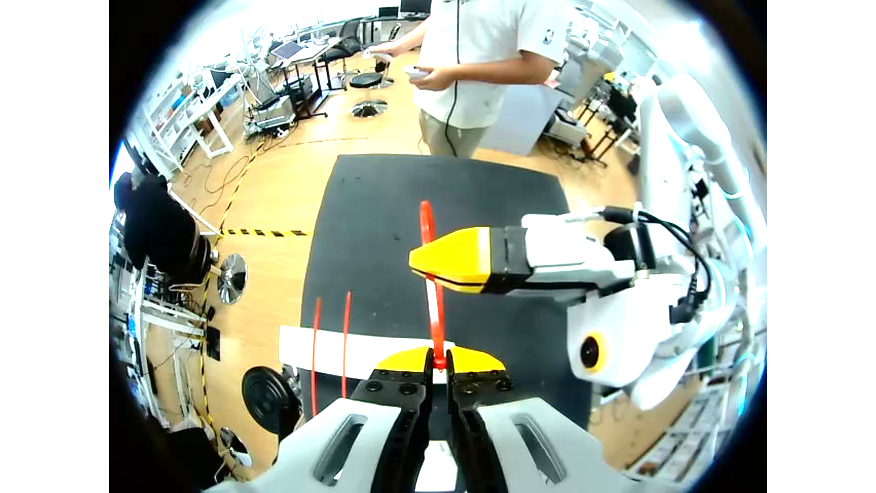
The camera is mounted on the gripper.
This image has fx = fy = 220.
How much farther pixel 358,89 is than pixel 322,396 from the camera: 1.60 meters.
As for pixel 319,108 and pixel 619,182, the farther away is pixel 619,182.
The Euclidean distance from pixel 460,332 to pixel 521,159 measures 1.79 meters.
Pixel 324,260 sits 0.42 meters from the camera.
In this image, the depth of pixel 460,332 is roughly 0.41 meters.
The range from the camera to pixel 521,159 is 1.74 meters.
